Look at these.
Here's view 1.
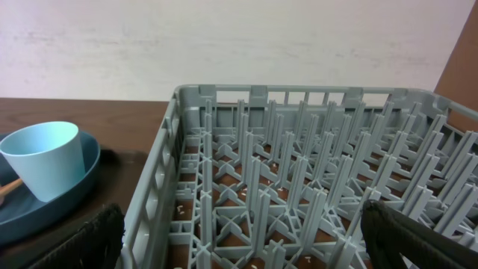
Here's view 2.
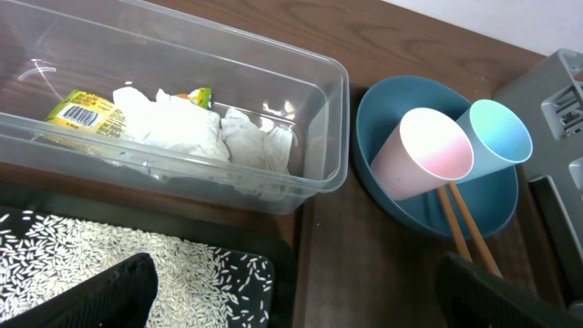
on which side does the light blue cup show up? Right.
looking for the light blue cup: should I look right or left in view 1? Left.
